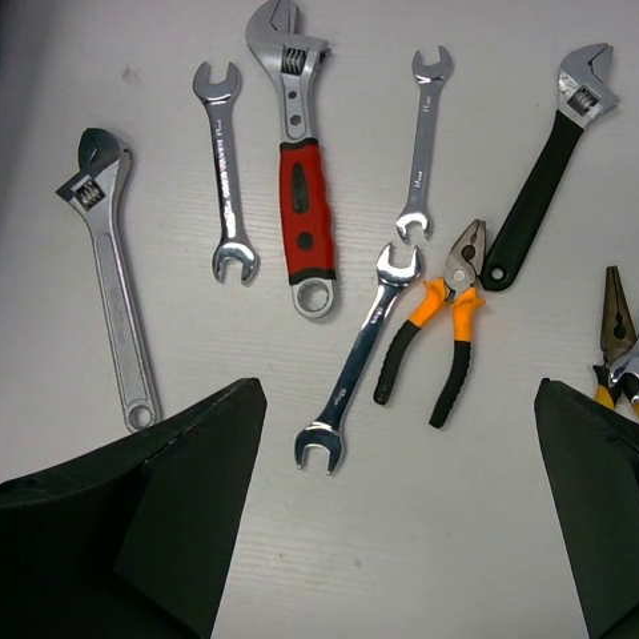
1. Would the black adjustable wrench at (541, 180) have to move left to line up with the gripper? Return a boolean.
True
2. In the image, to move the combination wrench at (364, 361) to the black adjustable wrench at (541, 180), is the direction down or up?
up
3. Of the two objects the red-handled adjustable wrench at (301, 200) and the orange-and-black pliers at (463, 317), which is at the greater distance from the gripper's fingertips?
red-handled adjustable wrench
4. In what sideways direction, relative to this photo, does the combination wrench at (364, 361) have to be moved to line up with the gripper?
right
